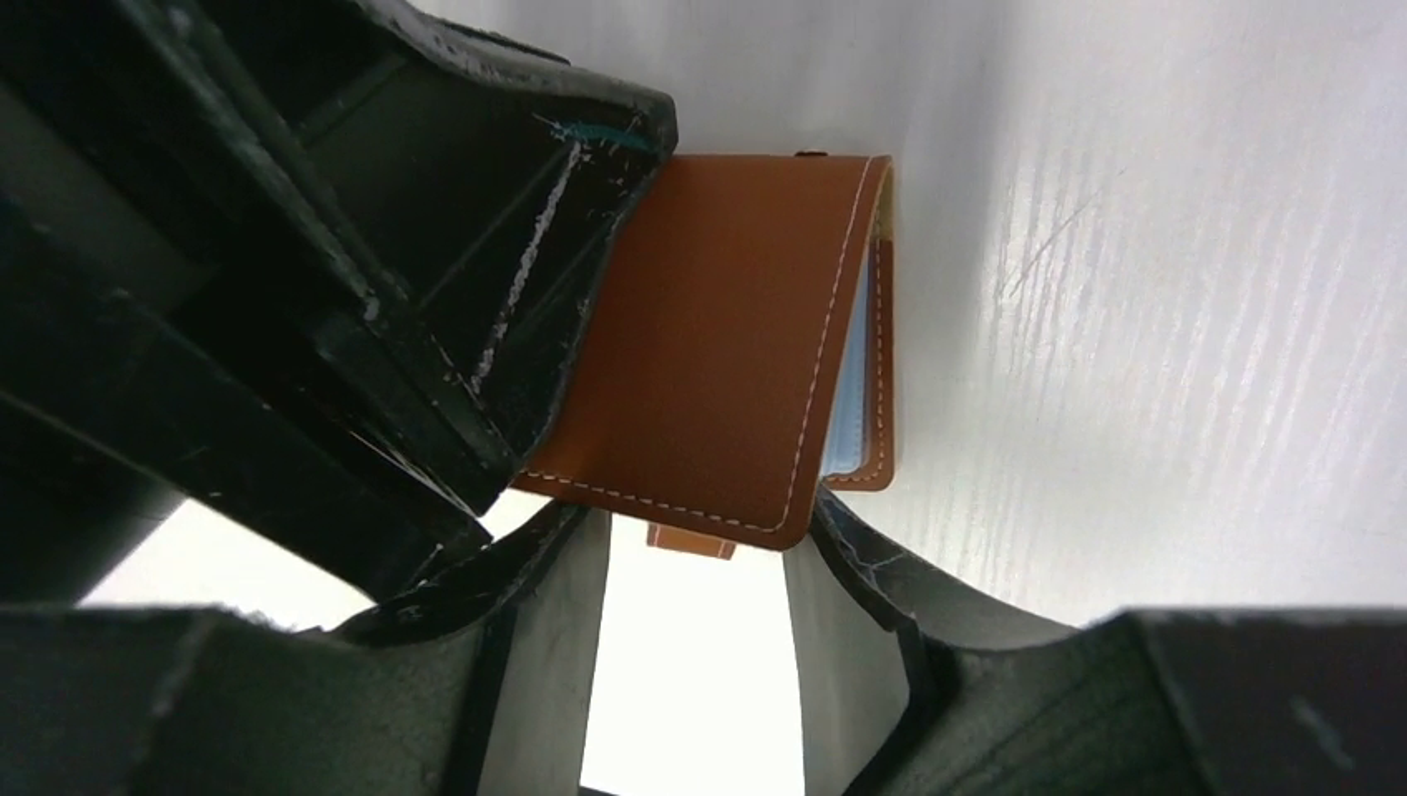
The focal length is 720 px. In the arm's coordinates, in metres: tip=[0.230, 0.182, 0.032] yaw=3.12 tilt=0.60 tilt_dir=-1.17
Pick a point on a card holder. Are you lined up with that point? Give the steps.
Card holder: at (691, 431)
Where the gripper would land if it went straight down: (725, 430)
Offset right in the picture: about 0.009 m (as if seen from straight overhead; perspective puts the point's pixel left of the landing spot)
Offset up in the picture: about 0.024 m
Picture right, in the arm's axes = (cos(yaw), sin(yaw)) = (cos(3.12), sin(3.12)) = (-1.000, 0.022)
Picture up, in the arm's axes = (-sin(yaw), cos(yaw)) = (-0.022, -1.000)
Move = offset right * picture right + offset up * picture up = 0.009 * (-1.000, 0.022) + 0.024 * (-0.022, -1.000) = (-0.010, -0.024) m
Target = tip + move = (0.230, 0.182) + (-0.010, -0.024) = (0.220, 0.158) m
Length of the move = sqrt((-0.010)^2 + (-0.024)^2) = 0.026 m
Lined up (within 0.02 m)? 0.026 >= 0.02, so no
